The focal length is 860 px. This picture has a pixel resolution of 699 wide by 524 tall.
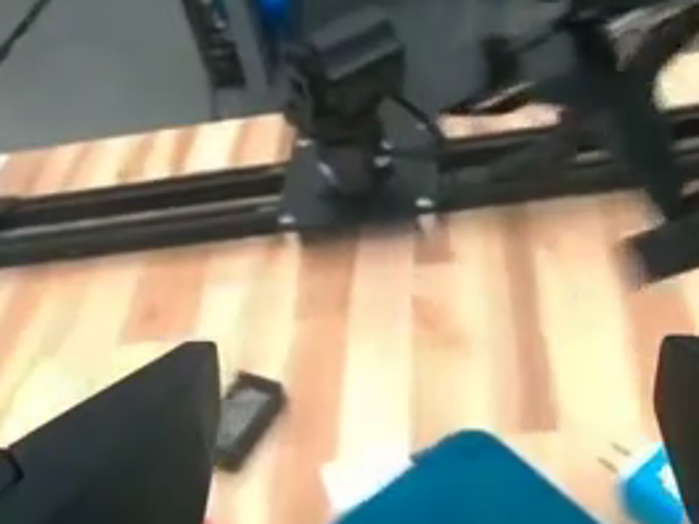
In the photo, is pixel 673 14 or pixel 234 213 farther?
pixel 234 213

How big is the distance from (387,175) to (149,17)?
3104 mm

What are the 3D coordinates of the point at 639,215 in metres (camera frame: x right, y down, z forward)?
(0.214, -0.035, 0.627)

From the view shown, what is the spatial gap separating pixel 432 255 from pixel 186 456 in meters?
0.558

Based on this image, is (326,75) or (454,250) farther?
(454,250)

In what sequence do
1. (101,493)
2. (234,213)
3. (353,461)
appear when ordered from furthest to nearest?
(234,213)
(353,461)
(101,493)

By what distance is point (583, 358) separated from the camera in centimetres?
53.6

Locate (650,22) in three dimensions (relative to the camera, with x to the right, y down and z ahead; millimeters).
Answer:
(97, -78, 272)

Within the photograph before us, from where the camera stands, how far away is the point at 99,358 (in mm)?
637

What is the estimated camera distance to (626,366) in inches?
20.62

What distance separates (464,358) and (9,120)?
113.16 inches

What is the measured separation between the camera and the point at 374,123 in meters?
0.654

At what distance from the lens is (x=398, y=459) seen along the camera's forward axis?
1.575 feet

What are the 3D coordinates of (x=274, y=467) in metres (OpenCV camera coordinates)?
(-0.045, 0.124, 0.527)

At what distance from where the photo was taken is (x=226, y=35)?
2678 mm

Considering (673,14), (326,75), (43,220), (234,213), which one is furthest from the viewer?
(43,220)

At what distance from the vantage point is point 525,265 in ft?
2.008

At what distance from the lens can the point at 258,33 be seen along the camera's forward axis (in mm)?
2134

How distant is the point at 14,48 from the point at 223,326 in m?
3.363

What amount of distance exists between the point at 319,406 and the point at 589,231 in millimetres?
237

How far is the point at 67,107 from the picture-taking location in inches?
119.42

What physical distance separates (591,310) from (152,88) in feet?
8.718

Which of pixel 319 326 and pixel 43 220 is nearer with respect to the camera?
pixel 319 326
